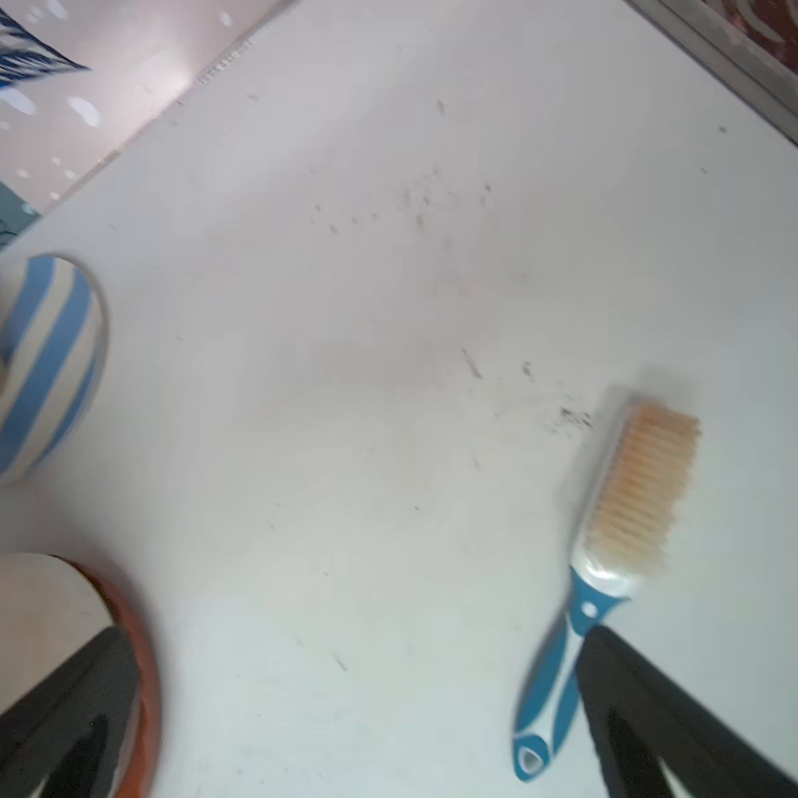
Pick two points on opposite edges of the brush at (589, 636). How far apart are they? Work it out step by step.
Real span ≈ 17.9 cm
Endpoints: (547, 765), (664, 407)
Span in the image = √((664 - 547)² + (765 - 407)²) = 377 px
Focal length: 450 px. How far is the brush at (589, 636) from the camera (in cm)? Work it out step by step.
Depth = focal length · real span / span in the image = 450 · 17.9 / 377 = 21.4 cm
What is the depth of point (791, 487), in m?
0.23
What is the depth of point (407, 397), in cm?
30.0
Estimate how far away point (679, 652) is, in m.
0.23
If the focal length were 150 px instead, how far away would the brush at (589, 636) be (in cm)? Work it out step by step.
Depth = focal length · real span / span in the image = 150 · 17.9 / 377 = 7.1 cm
